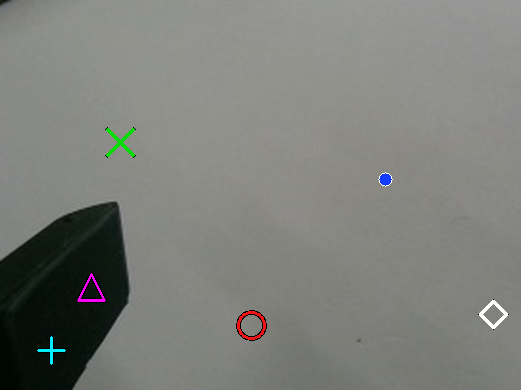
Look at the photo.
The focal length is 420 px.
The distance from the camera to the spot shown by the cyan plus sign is 2.6 in.
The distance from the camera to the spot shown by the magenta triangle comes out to 3.1 in.
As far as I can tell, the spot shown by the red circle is 7.5 in from the camera.
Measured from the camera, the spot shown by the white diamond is 7.0 in away.
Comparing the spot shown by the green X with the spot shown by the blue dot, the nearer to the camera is the spot shown by the blue dot.
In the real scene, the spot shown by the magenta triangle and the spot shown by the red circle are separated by 4.8 in, point to point.
